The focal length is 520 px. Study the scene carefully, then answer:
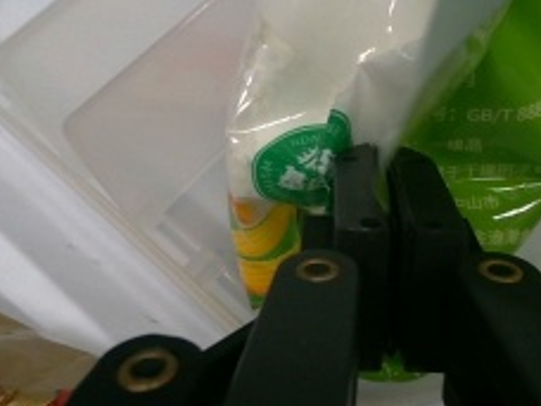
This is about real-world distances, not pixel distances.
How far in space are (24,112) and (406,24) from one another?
154 millimetres

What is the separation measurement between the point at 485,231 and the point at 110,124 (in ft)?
0.437

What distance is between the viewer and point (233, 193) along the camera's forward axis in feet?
0.341

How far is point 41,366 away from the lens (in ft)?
0.448

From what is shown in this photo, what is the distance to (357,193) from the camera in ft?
0.250

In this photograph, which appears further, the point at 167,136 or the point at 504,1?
the point at 167,136

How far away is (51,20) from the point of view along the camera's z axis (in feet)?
0.655

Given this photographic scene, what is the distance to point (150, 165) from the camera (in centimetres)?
17.6

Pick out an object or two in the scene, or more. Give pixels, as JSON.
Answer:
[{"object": "clear container", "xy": [126, 100]}]

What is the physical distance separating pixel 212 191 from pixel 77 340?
58 millimetres

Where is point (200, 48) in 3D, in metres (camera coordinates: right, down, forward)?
(-0.025, -0.057, 0.191)

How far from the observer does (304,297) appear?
0.064 m

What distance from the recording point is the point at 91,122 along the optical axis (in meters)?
0.183

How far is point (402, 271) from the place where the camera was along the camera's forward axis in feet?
0.246

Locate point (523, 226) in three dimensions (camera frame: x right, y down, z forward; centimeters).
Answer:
(5.0, 0.5, 9.7)

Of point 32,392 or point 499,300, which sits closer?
point 499,300

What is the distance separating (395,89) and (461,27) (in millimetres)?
14

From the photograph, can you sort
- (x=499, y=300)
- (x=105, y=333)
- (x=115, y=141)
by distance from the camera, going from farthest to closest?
(x=115, y=141) → (x=105, y=333) → (x=499, y=300)
